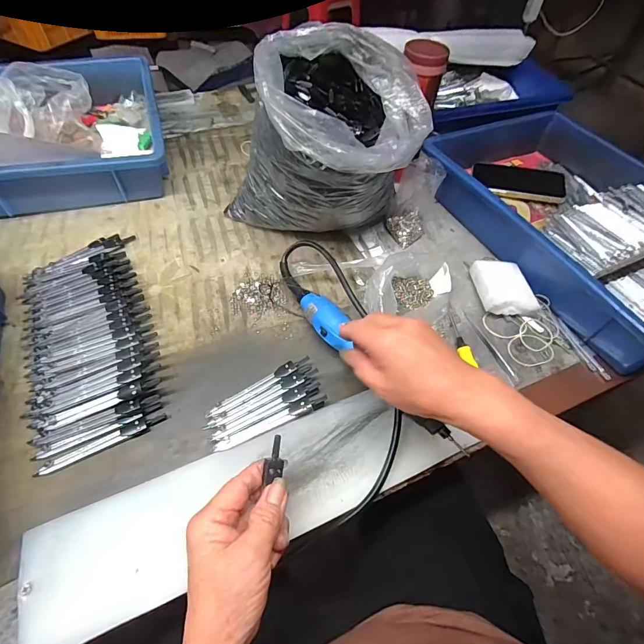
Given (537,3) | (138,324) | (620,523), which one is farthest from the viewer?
(537,3)

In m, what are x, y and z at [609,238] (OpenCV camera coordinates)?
(0.384, -0.112, 0.496)

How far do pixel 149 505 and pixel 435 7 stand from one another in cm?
259.2

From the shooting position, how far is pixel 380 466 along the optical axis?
34.1cm

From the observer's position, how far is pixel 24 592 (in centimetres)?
27.8

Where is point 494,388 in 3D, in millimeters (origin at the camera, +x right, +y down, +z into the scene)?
(124, 48, 267)

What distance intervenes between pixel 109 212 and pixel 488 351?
0.542 meters

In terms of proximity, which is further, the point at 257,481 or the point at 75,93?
the point at 75,93

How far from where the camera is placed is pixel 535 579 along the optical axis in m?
0.826

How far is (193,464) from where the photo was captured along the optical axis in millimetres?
348

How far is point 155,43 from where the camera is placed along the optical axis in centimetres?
183.4

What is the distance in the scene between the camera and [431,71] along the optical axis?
485 mm

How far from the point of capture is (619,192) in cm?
54.4

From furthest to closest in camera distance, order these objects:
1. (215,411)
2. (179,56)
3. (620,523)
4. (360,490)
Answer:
(179,56) → (215,411) → (360,490) → (620,523)

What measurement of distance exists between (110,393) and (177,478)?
0.346ft

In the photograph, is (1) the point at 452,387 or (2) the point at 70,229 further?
(2) the point at 70,229

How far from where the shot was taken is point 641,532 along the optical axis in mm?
230

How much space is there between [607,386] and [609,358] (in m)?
0.039

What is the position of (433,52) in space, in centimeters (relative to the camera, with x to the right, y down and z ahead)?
(14.5, -35.2, 48.5)

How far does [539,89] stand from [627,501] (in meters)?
0.795

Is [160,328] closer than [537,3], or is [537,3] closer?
[160,328]

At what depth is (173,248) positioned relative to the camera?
50.4 cm

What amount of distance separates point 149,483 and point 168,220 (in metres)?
0.355
